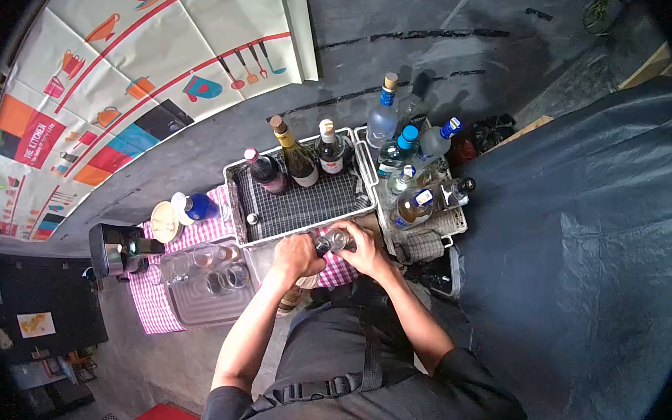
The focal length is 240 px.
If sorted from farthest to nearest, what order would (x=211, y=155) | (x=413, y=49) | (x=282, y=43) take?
(x=211, y=155), (x=413, y=49), (x=282, y=43)

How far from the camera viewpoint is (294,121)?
23.65 inches

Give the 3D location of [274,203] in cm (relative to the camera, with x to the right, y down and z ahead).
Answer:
(-19.2, -1.9, 72.9)

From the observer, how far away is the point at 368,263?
45.7cm

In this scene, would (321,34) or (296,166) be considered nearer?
(321,34)

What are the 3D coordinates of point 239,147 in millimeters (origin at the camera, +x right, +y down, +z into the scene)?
(-275, -177, 623)

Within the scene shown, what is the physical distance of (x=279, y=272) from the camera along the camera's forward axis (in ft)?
1.360

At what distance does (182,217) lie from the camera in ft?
2.411

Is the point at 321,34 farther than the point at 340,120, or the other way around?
the point at 340,120

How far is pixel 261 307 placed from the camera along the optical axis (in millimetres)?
384

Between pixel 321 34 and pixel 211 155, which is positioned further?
pixel 211 155

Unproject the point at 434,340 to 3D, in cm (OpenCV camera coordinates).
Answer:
(19.4, 25.9, 39.0)

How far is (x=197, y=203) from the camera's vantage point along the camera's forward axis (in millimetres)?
594

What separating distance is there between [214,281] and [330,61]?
0.759 metres

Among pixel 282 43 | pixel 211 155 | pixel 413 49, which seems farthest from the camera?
pixel 211 155

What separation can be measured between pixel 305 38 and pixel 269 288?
438 millimetres

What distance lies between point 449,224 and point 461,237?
176 millimetres

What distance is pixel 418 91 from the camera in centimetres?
50.1

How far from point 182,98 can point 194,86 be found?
3.7 centimetres

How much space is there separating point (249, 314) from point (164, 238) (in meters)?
0.639

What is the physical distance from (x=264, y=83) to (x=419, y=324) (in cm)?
56.6

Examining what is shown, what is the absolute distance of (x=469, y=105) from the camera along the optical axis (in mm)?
741

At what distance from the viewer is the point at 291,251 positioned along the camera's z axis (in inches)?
17.44
